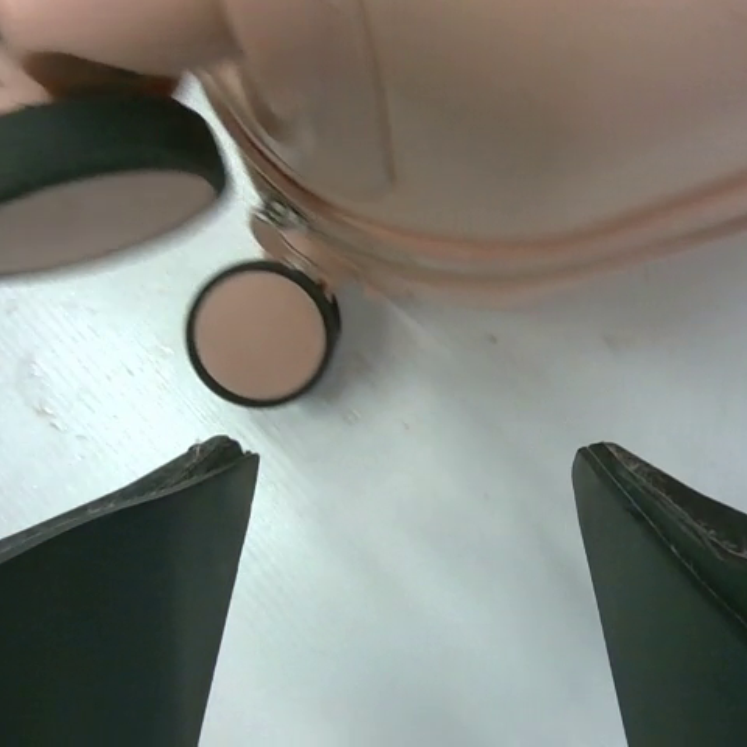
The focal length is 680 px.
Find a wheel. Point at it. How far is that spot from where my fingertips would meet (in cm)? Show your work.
Where the fingertips would meet: at (410, 455), depth ~ 14.9 cm
Wheel: at (260, 330), depth ~ 24.0 cm
Forward = object depth - fingertip depth = 24.0 - 14.9 = 9.1 cm
Right of the fingertips ~ -5.5 cm
Down from the fingertips ~ -3.3 cm
Total distance = sqrt(forward**2 + right**2 + down**2) = sqrt(9.1**2 + (-5.5)**2 + (-3.3)**2) = 11.1 cm
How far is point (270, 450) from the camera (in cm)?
29.0
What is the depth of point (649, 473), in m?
0.12
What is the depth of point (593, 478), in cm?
13.4
